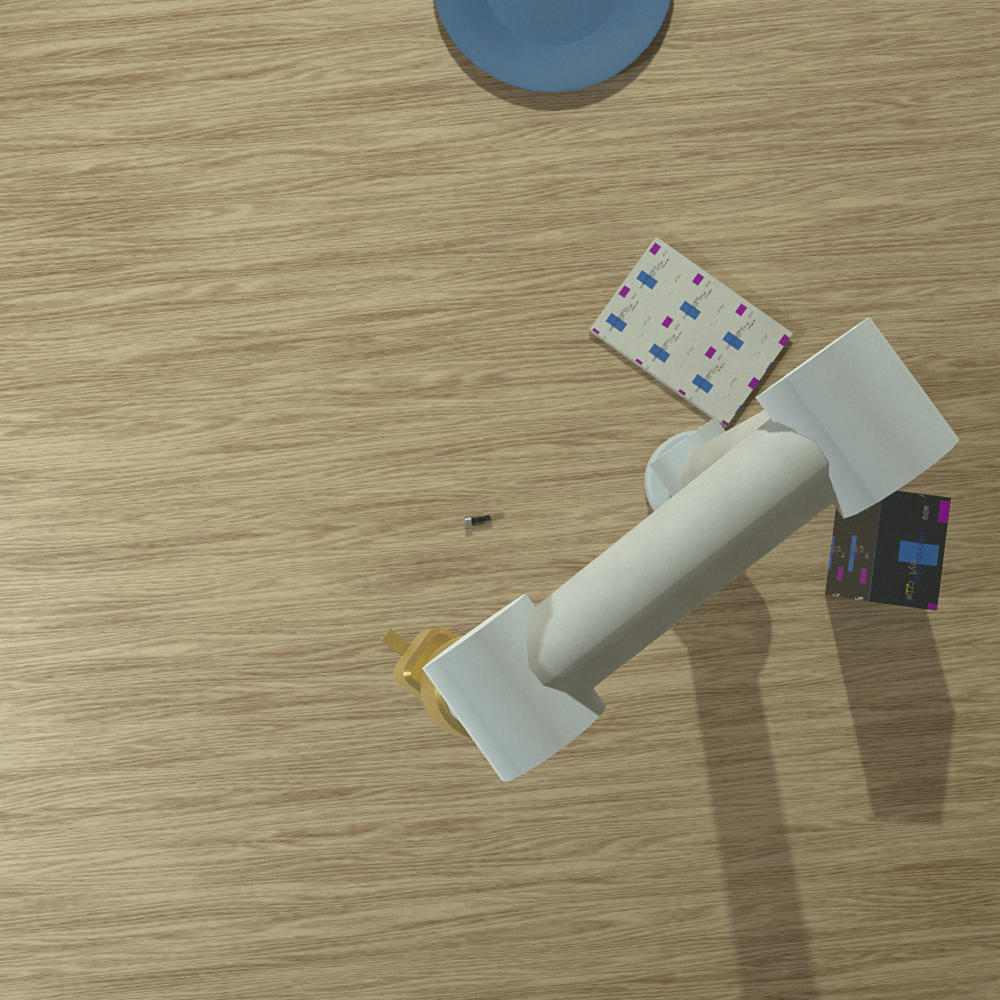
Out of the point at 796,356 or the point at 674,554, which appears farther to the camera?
the point at 796,356

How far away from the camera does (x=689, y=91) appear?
148.2 cm

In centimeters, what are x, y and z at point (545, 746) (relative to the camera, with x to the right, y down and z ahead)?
(2.7, 14.7, 82.9)

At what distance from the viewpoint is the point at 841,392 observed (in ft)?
2.515

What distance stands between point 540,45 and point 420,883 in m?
0.895

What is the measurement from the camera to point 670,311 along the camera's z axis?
1466 mm

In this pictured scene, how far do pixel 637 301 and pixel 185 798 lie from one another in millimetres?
708

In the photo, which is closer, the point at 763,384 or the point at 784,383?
the point at 784,383

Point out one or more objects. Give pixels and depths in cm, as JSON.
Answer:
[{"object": "book", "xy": [690, 332], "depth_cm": 146.5}]

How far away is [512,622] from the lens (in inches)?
33.03

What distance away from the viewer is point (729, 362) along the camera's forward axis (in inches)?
57.60

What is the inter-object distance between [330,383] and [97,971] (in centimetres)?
66.5

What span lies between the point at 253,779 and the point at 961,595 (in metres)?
0.769

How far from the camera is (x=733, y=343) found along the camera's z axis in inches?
57.62

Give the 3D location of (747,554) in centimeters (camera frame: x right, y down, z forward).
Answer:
(14.4, 3.2, 80.7)

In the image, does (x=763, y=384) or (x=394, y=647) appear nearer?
(x=394, y=647)

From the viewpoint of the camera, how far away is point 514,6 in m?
1.484

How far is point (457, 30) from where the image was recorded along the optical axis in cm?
147.2
